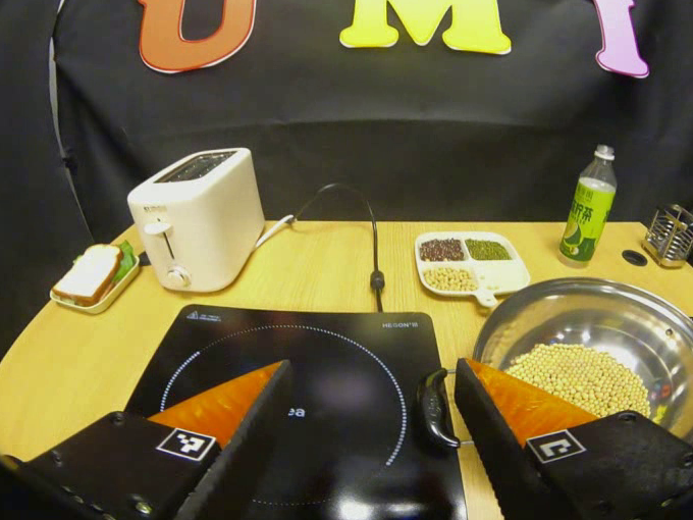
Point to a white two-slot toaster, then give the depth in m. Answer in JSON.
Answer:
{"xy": [196, 216], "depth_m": 0.330}

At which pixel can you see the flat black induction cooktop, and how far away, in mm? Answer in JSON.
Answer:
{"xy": [306, 387], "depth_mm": 235}

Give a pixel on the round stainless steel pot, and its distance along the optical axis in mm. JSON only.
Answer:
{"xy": [601, 336], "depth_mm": 257}

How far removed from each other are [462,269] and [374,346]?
18.9 cm

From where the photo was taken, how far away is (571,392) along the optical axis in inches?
8.20

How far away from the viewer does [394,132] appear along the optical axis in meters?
0.550

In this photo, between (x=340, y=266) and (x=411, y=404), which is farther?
(x=340, y=266)

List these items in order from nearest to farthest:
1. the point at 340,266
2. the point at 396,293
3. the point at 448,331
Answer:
the point at 448,331 < the point at 396,293 < the point at 340,266

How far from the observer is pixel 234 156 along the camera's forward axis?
429 millimetres

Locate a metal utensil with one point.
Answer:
(675, 229)

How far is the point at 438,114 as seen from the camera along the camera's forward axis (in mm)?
525

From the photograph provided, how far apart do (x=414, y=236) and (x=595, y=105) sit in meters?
0.515

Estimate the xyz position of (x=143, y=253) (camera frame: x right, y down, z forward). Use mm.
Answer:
(-345, -4, 474)

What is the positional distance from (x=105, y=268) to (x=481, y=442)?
479 millimetres

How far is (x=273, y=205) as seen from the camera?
2.123 ft

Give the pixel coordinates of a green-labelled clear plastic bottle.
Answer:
(589, 209)

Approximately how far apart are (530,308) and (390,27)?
0.567 m

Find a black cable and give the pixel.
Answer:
[378,281]

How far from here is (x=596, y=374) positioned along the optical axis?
0.715 ft

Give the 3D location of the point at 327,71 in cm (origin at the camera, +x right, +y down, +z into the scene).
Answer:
(-4.4, -38.2, 49.8)

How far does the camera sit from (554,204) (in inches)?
24.07

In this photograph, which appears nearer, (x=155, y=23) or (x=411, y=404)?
(x=411, y=404)

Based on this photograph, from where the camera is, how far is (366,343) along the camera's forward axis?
27.4 cm
